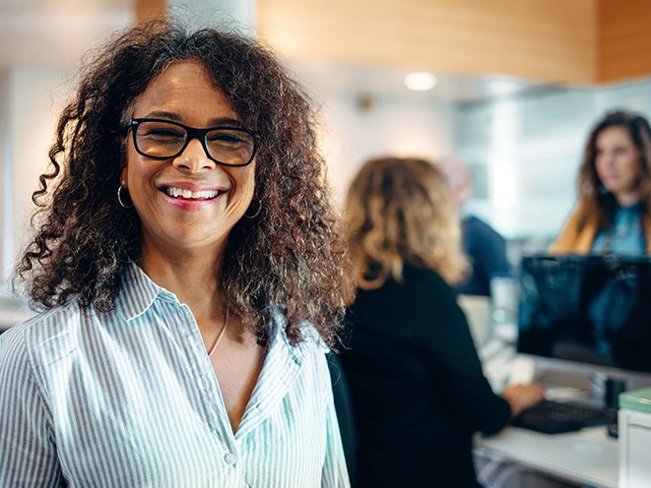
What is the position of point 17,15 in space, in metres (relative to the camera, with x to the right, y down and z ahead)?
(-1.79, -1.33, 4.47)

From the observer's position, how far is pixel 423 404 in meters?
1.84

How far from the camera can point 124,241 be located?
1152 mm

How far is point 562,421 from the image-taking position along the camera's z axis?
81.4 inches

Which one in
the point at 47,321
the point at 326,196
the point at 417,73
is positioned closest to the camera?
the point at 47,321

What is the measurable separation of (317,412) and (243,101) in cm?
51

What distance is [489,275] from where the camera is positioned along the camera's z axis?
409 cm

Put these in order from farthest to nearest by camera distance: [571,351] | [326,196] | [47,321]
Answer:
1. [571,351]
2. [326,196]
3. [47,321]

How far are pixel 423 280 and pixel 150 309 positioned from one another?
959 millimetres

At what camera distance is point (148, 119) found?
1089 mm

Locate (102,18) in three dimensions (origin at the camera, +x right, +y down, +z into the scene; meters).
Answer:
(-1.34, -1.37, 4.66)

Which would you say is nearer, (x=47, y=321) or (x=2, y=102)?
(x=47, y=321)

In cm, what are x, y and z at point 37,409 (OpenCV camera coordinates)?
(-36, 21, 98)

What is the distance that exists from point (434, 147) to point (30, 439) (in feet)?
19.7

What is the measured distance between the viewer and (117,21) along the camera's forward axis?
469cm

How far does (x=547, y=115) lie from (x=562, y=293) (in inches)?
160

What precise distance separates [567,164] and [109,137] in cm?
556

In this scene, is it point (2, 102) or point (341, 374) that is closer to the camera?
point (341, 374)

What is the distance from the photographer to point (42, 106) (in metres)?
5.55

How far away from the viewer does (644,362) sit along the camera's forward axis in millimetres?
2061

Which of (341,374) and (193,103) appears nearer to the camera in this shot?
(193,103)

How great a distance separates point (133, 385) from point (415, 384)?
94cm

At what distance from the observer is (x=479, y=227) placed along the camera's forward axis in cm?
414
